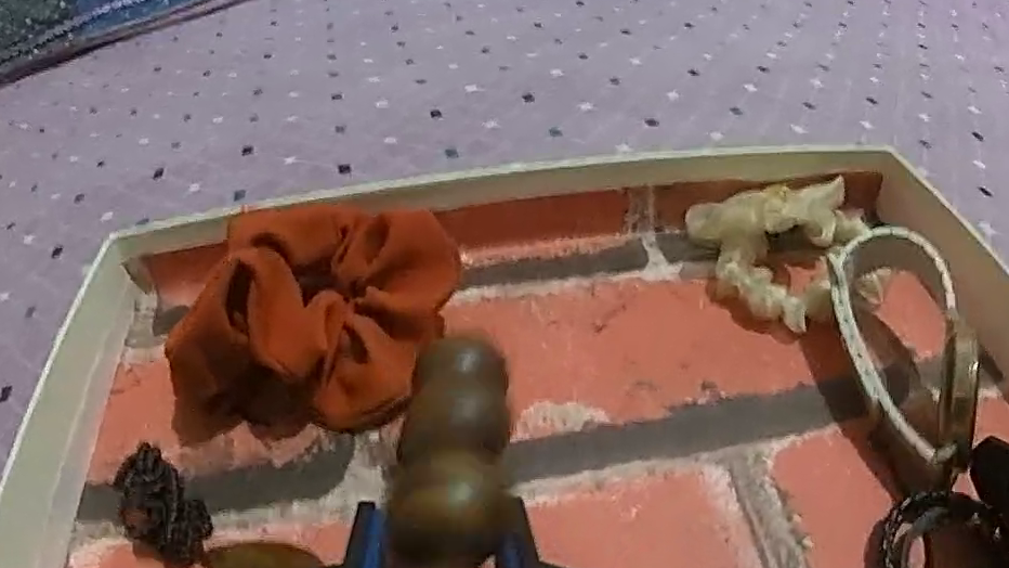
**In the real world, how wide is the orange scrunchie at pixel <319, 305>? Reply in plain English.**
The physical width of the orange scrunchie at pixel <319, 305> comes out to 7.4 cm.

